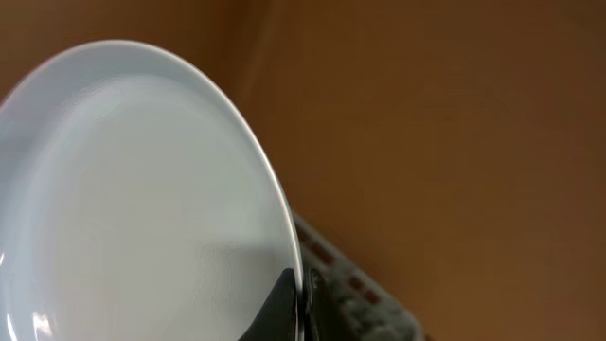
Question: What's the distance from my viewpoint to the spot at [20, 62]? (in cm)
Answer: 30.7 centimeters

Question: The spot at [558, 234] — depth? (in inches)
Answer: 16.4 inches

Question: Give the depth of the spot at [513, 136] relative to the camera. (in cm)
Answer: 41.2 centimeters

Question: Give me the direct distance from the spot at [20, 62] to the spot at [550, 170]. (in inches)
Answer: 24.8 inches

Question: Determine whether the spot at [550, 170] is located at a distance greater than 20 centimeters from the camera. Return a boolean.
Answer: true

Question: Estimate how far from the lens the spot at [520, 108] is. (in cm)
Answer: 40.1 centimeters

